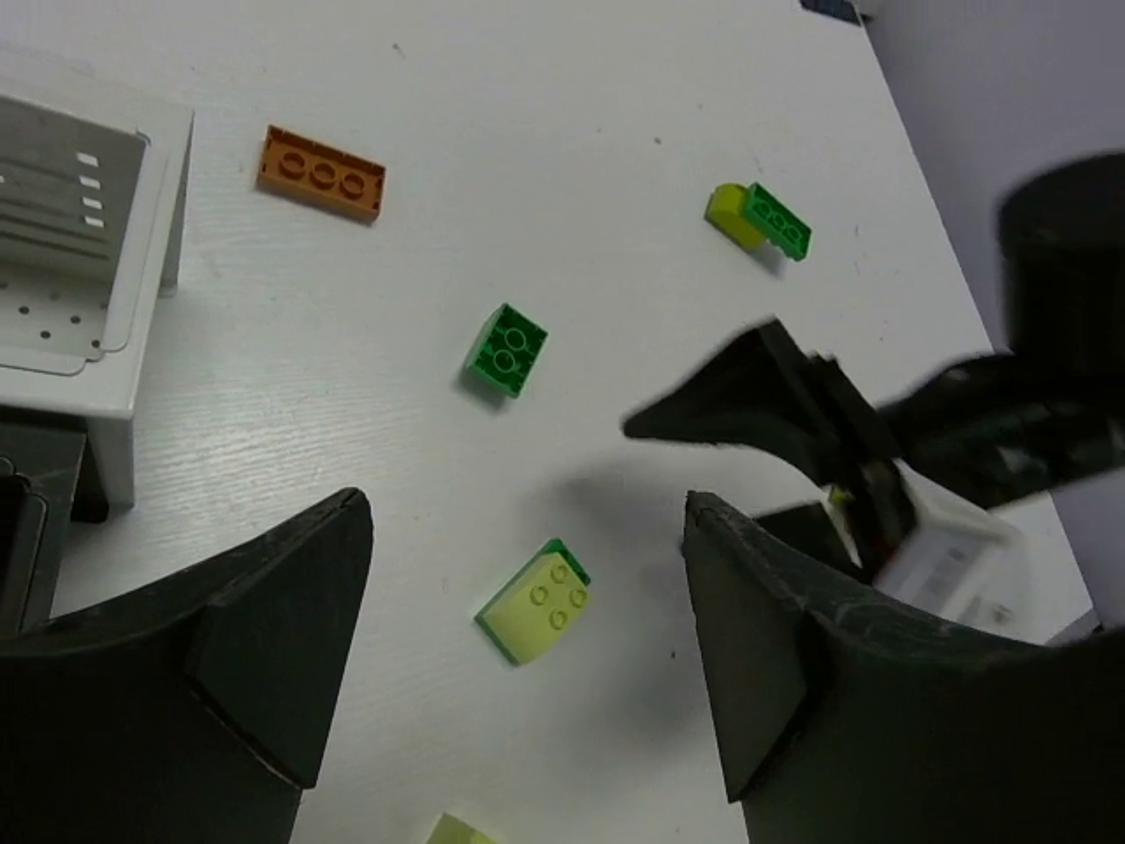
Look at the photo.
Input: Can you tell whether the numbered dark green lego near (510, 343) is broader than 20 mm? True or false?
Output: true
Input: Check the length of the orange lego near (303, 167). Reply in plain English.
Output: Roughly 63 mm at its longest.
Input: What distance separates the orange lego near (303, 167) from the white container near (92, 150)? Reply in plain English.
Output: That's roughly 161 mm.
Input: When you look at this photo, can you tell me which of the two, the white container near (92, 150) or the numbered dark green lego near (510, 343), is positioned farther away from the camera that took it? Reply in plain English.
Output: Probably the numbered dark green lego.
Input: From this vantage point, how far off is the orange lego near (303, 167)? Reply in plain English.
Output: The camera is 366 mm from the orange lego near (303, 167).
